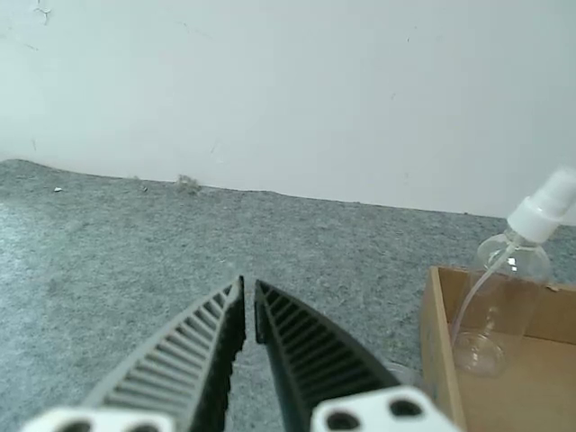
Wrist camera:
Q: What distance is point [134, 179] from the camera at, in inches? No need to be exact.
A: 20
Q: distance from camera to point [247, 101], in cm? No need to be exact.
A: 45
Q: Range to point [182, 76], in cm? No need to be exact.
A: 45
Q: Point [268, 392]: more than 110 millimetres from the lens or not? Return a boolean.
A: true
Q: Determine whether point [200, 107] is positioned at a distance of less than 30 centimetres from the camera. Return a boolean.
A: false
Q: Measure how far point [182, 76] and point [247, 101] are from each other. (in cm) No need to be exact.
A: 8
